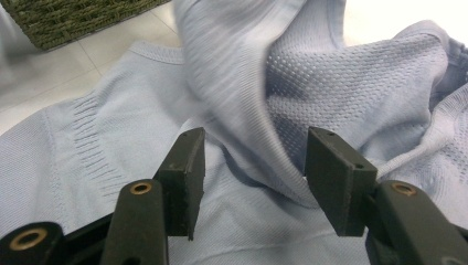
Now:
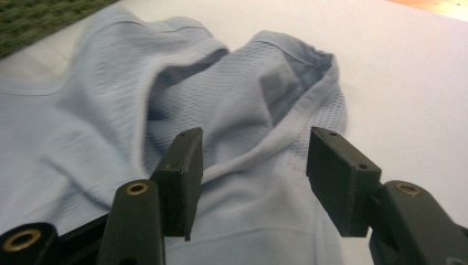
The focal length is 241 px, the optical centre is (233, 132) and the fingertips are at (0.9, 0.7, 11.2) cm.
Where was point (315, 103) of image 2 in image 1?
[461, 105]
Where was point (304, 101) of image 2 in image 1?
[450, 101]
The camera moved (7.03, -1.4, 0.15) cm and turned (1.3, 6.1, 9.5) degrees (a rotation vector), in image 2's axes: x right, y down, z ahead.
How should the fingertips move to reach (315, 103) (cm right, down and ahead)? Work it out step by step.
Match in image 1: (461, 105)
Lens distortion: small
Corrected for the turn = (461, 105) rotated by (-1.3, -6.1, -9.5) degrees = (410, 81)
Shift in x = 410 − 315 = 95 px
Pixels from centre = 410 − 233 = 177 px
Depth = (focal length × move right − pixels from centre × move ahead) / shift = (241 × 7.03 − 177 × 0.15) / 95 = (1694.23 − 26.55) / 95 = 1667.68 / 95 = 17.6 cm
Right of the camera = (x − centre x) × depth / focal length = (315 − 233) × 17.6 / 241 = 6.0 cm
Down from the camera = (y − centre y) × depth / focal length = (103 − 132) × 17.6 / 241 = -2.1 cm
Offset = (right, down, depth) − fingertips = (6.0, -2.1, 17.6) − (0.9, 0.7, 11.2) = (5.1, -2.8, 6.4) cm
Between the fingers? no
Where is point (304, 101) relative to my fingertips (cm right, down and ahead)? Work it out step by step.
Match in image 1: (450, 101)
Lens distortion: small
Corrected for the turn = (450, 101) rotated by (-1.3, -6.1, -9.5) degrees = (400, 78)
Shift in x = 400 − 304 = 96 px
Pixels from centre = 400 − 233 = 167 px
Depth = (focal length × move right − pixels from centre × move ahead) / shift = (241 × 7.03 − 167 × 0.15) / 96 = (1694.23 − 25.05) / 96 = 1669.18 / 96 = 17.4 cm
Right of the camera = (x − centre x) × depth / focal length = (304 − 233) × 17.4 / 241 = 5.1 cm
Down from the camera = (y − centre y) × depth / focal length = (101 − 132) × 17.4 / 241 = -2.2 cm
Offset = (right, down, depth) − fingertips = (5.1, -2.2, 17.4) − (0.9, 0.7, 11.2) = (4.2, -2.9, 6.2) cm
Between the fingers? no
